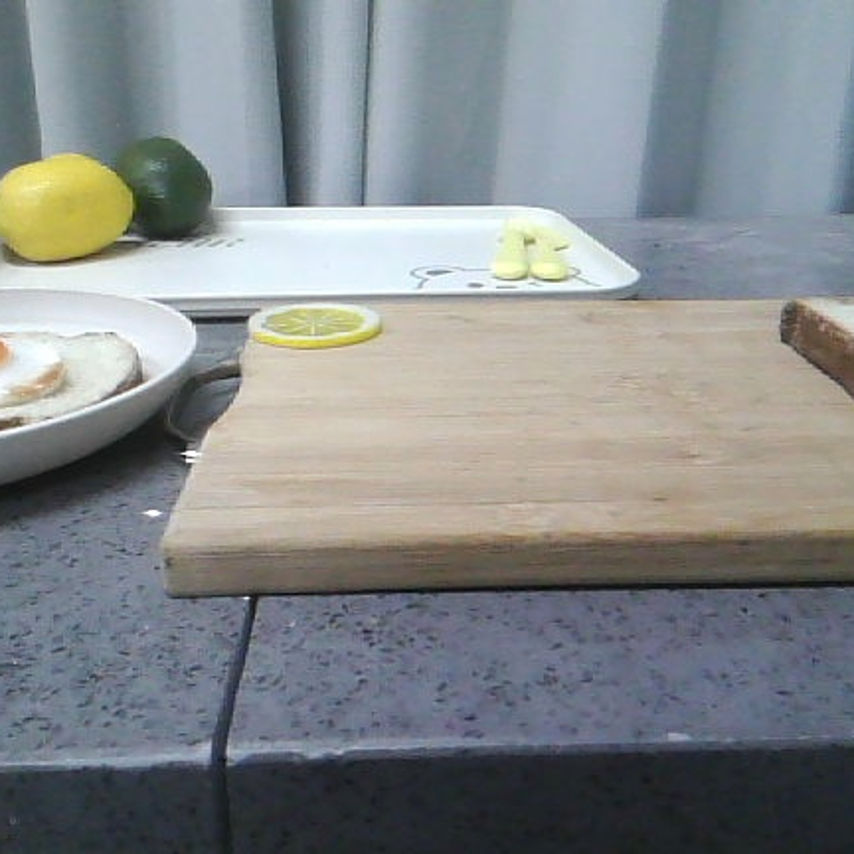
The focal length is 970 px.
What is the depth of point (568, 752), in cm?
20.8
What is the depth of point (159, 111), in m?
0.822
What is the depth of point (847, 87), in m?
0.782
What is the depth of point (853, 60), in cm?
77.4
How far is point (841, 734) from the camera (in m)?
0.210
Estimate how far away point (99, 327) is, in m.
0.434
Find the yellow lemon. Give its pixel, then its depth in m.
(48, 208), 0.583 m
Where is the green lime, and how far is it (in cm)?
(170, 188), 65.0 cm
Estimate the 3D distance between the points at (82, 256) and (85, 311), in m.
0.189
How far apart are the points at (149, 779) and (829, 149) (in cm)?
78.0
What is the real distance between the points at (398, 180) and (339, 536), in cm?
58.4
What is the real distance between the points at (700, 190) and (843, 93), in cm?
13.8
